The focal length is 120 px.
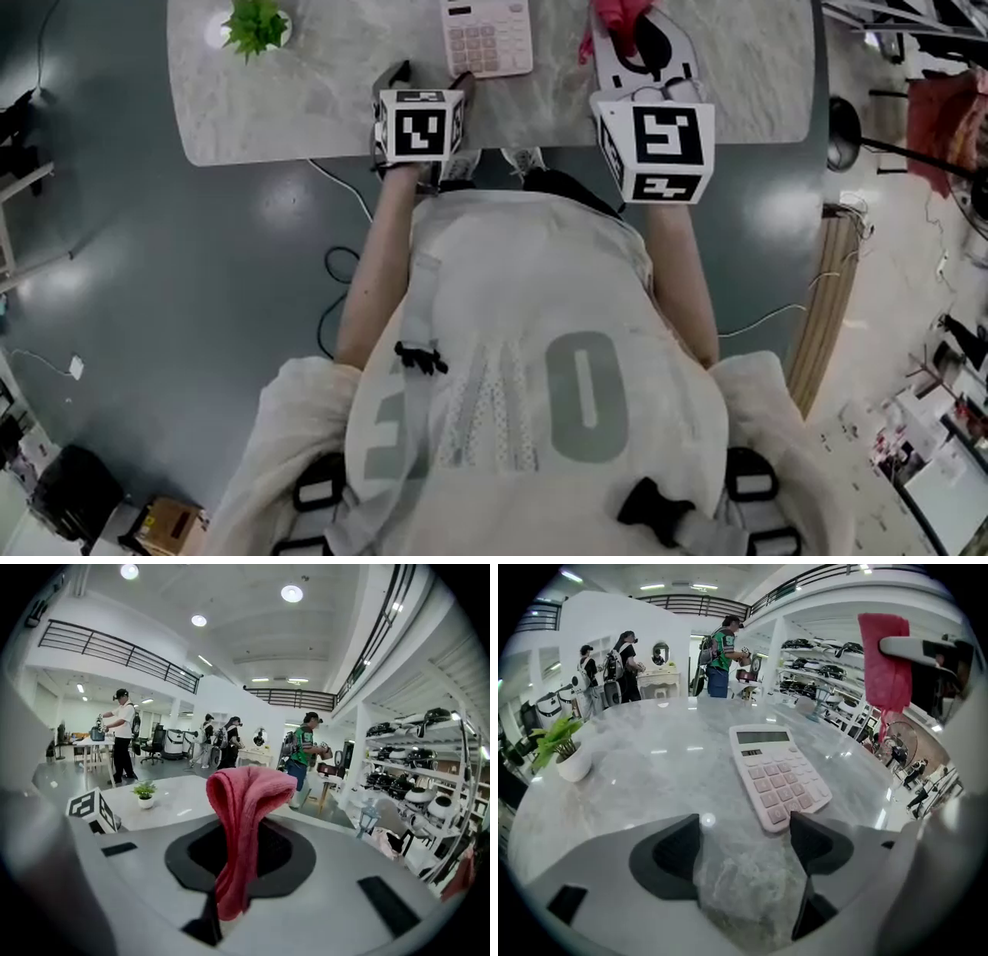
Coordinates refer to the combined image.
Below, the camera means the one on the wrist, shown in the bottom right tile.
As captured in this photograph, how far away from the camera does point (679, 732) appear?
21.5 cm

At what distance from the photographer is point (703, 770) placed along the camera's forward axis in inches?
5.89

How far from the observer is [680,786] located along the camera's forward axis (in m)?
0.12

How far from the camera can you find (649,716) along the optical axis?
0.831ft

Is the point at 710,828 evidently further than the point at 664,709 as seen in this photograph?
No

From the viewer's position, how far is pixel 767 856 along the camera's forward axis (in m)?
0.08

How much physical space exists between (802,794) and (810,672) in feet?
7.17

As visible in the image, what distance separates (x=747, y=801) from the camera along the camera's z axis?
127mm

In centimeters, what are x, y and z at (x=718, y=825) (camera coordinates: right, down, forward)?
(-2.6, 6.4, 9.9)

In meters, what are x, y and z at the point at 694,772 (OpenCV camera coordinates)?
(-0.067, 0.018, 0.144)

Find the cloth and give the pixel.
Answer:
(885, 663)

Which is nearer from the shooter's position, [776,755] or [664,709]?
[776,755]

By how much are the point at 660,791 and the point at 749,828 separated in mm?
106

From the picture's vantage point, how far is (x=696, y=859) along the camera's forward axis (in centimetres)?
7.3

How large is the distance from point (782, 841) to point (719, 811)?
0.07 metres

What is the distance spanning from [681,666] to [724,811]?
11.170ft

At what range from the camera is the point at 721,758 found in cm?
17.6

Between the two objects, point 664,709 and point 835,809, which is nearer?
point 835,809
